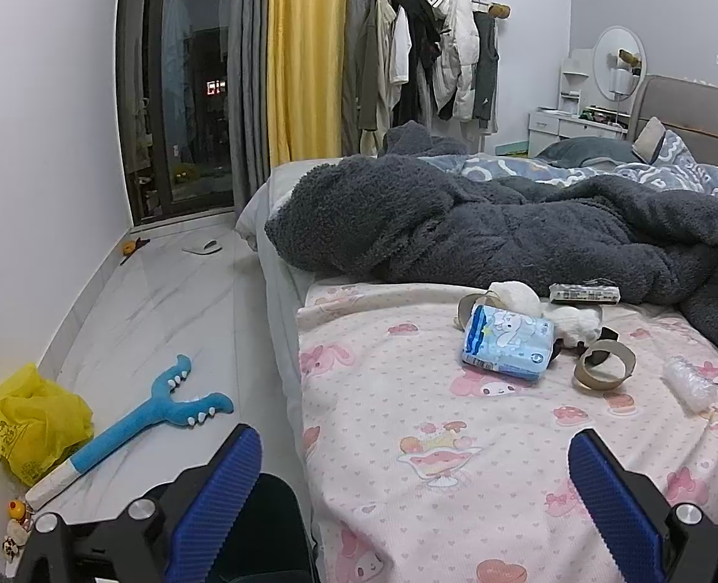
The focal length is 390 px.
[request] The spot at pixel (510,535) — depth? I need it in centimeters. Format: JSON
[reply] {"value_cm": 18.7}
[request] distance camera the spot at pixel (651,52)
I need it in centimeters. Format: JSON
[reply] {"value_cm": 150.5}
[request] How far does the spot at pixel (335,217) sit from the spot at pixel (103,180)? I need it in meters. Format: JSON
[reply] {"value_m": 1.923}
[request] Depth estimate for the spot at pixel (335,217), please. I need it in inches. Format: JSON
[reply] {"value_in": 17.0}
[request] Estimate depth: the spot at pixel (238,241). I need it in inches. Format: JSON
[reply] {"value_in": 74.7}
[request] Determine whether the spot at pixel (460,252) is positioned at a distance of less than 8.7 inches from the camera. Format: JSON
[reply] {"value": false}
